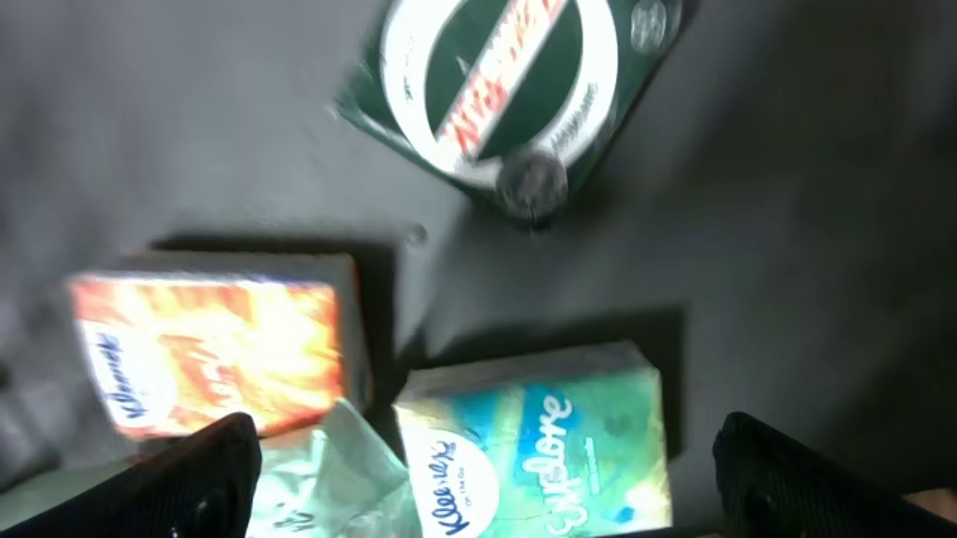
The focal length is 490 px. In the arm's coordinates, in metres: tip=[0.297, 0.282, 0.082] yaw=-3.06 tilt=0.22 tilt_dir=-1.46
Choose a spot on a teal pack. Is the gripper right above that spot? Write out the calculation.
Teal pack: pixel (533, 431)
Going straight down, the gripper lands at: (481, 326)
Offset right in the image ~ 0.014 m
Offset up in the image ~ -0.019 m
Image right, in the arm's axes = (cos(yaw), sin(yaw)) = (cos(-3.06), sin(-3.06)) = (-0.997, -0.082)
Image up, in the arm's axes = (-sin(yaw), cos(yaw)) = (0.082, -0.997)
Move = offset right * image right + offset up * image up = 0.014 * (-0.997, -0.082) + (-0.019) * (0.082, -0.997) = (-0.016, 0.018) m
New position = tip + move = (0.297, 0.282) + (-0.016, 0.018) = (0.281, 0.300) m
Length of the move = sqrt((-0.016)**2 + 0.018**2) = 0.024 m
Lined up (within 0.02 m)? 0.024 >= 0.02, so no
